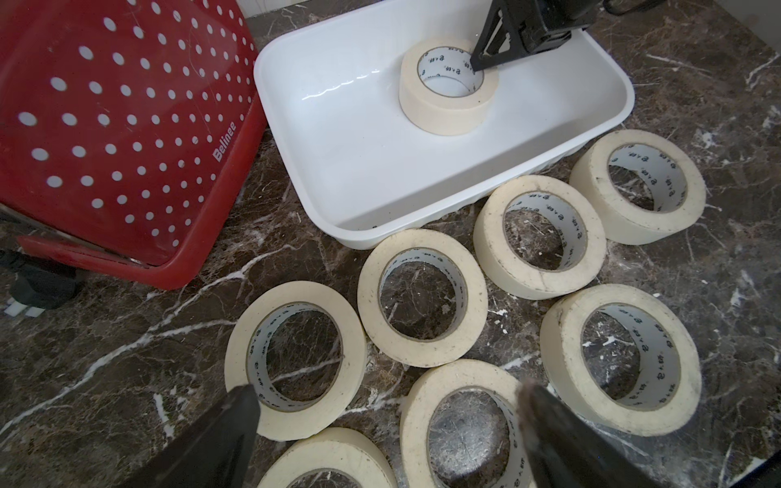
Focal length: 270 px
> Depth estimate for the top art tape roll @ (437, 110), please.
about 31 centimeters
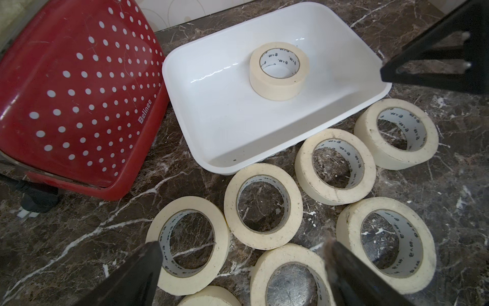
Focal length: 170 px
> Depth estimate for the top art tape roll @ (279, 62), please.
about 38 centimeters
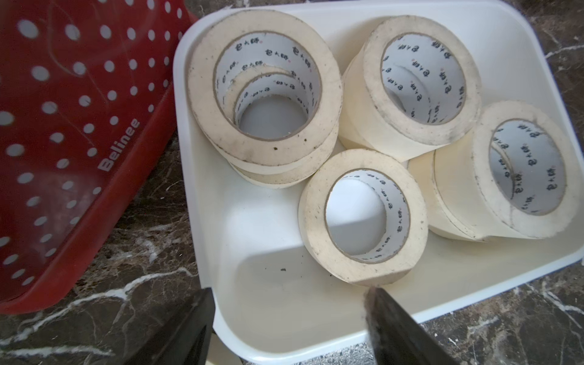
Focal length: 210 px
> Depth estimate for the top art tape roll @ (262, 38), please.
about 16 centimeters
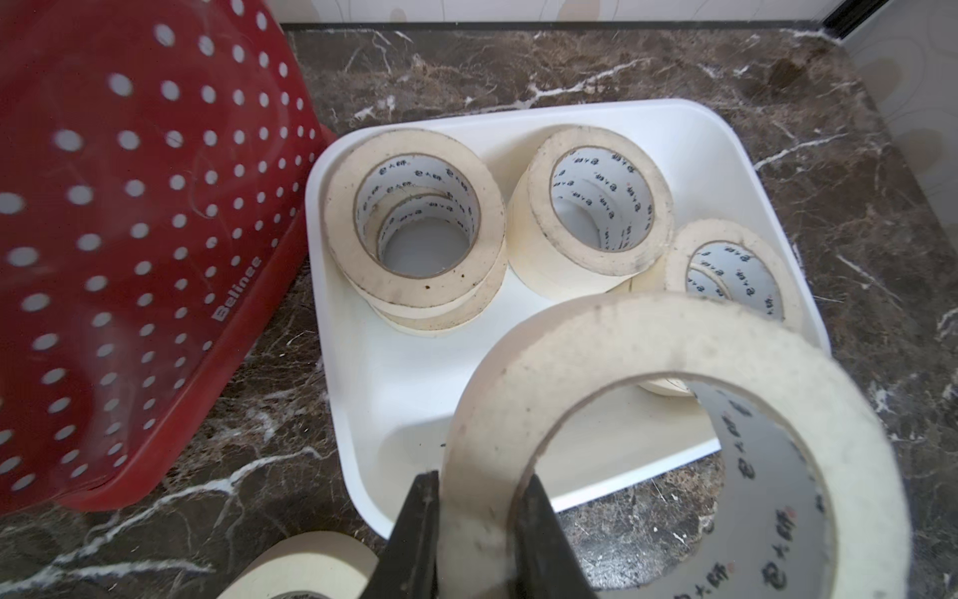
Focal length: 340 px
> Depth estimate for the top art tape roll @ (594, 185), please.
about 29 centimeters
